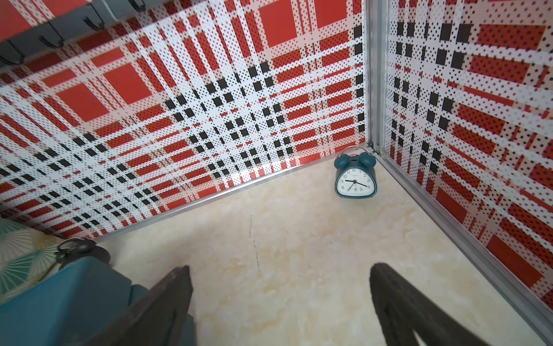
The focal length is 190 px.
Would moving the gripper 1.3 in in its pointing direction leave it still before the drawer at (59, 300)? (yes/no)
Yes
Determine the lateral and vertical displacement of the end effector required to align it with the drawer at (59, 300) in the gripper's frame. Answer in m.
0.218 m left, 0.105 m down
